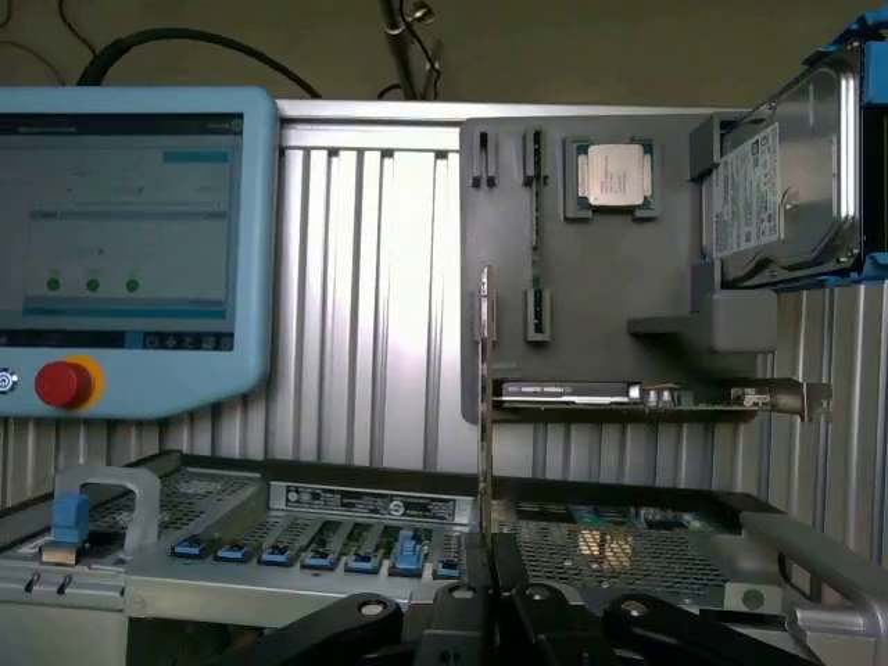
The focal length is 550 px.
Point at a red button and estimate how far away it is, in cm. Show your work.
Position in the image: (63, 385)
Edges: (63, 361), (63, 408)
Size in pixels = 408 - 361 = 47 px
Physical size ≈ 3.0 cm
Distance = focal length × physical size / size in pixels = 550 × 3.0 / 47 = 35.1 cm
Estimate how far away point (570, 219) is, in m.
0.376
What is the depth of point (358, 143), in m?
0.394
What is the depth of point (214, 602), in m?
0.228
